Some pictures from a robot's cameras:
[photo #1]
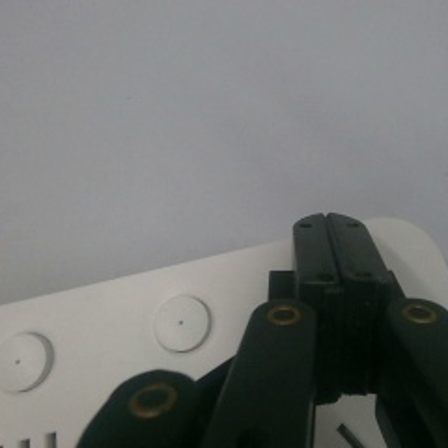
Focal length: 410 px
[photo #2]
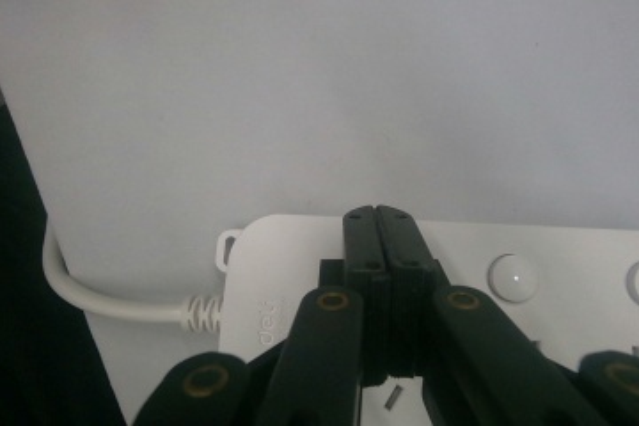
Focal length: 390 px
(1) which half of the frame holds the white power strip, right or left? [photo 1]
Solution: left
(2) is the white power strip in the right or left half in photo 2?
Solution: right
